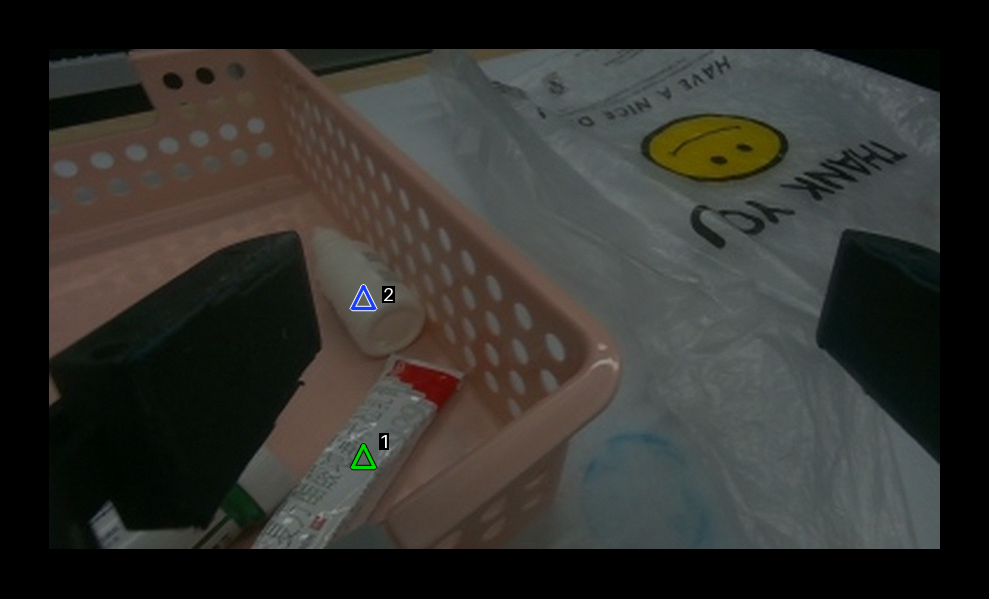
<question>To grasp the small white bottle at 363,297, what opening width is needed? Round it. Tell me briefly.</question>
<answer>3 centimetres wide.</answer>
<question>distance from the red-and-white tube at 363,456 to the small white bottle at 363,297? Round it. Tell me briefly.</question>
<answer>Just about 6 centimetres.</answer>
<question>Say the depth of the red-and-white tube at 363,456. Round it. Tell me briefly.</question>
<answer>Estimated at 17 centimetres.</answer>
